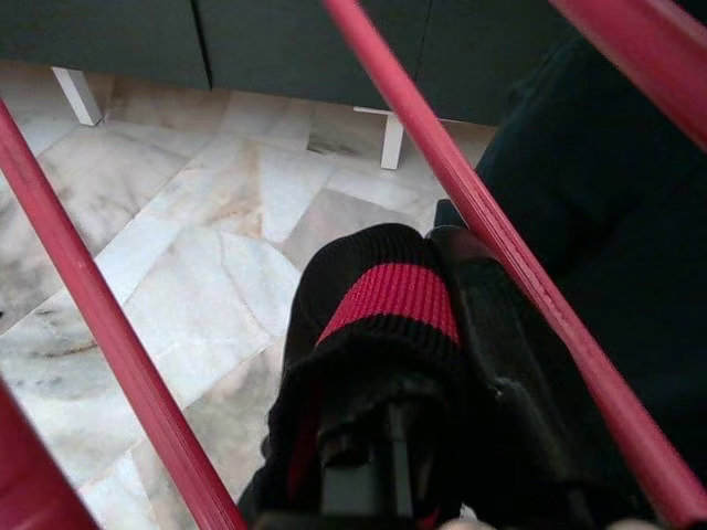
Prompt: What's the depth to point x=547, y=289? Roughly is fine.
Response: Around 0.07 metres.

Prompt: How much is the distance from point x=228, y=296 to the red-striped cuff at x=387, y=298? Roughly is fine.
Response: Around 0.82 metres.

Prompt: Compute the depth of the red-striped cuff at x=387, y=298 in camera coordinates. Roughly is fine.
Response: Around 0.06 metres.

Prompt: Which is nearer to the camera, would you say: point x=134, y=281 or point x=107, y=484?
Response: Point x=107, y=484.

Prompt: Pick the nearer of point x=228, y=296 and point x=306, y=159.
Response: Point x=228, y=296.

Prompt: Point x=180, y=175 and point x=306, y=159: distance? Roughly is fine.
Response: Around 0.28 metres.

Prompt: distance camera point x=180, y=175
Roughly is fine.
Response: Around 1.00 metres.

